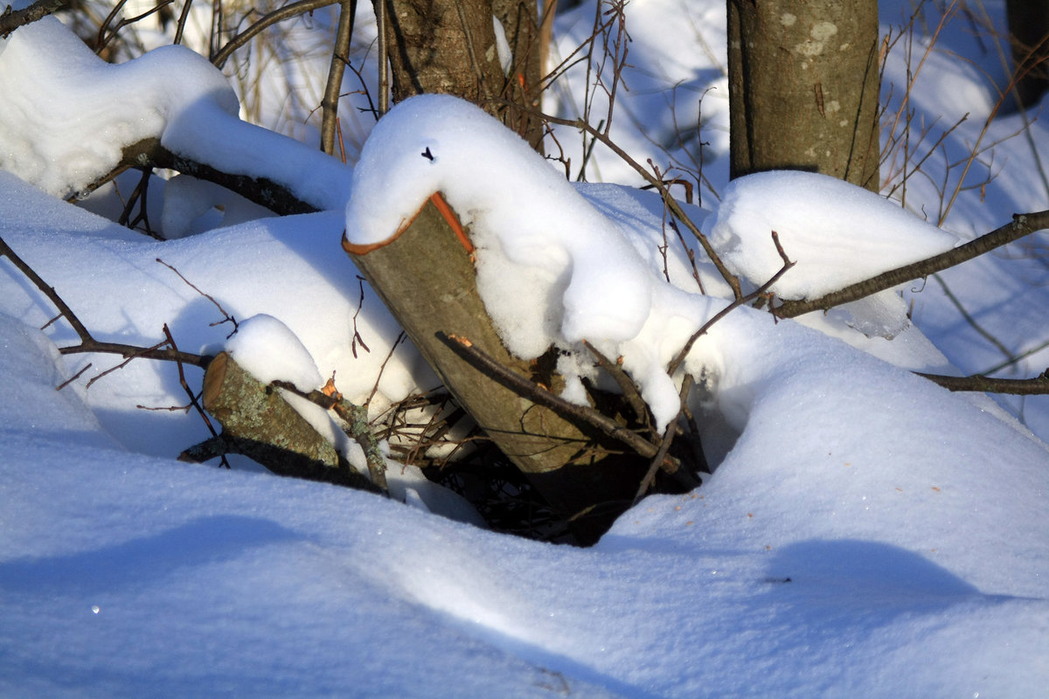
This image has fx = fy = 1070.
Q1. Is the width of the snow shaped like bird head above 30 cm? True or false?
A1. false

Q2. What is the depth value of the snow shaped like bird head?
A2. about 156 cm

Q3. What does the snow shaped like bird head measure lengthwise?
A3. about 36 cm

